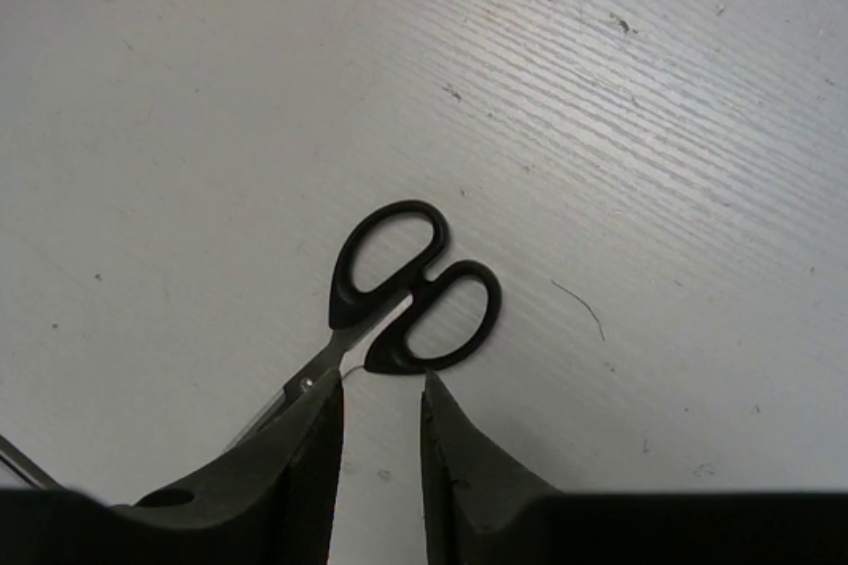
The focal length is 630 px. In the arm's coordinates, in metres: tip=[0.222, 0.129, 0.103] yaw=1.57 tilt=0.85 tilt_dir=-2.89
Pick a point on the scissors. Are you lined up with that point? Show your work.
Scissors: pixel (395, 306)
Where the gripper would land if it went straight down: (458, 341)
Offset right in the image: about -0.024 m
Offset up in the image: about 0.013 m
Image right, in the arm's axes = (cos(yaw), sin(yaw)) = (cos(1.57), sin(1.57)) = (0.001, 1.000)
Image up, in the arm's axes = (-sin(yaw), cos(yaw)) = (-1.000, 0.001)
Move = offset right * image right + offset up * image up = -0.024 * (0.001, 1.000) + 0.013 * (-1.000, 0.001) = (-0.013, -0.024) m
New position = tip + move = (0.222, 0.129) + (-0.013, -0.024) = (0.209, 0.105) m
Distance to move = sqrt((-0.013)^2 + (-0.024)^2) = 0.027 m
Lined up (within 0.02 m)? 0.027 >= 0.02, so no
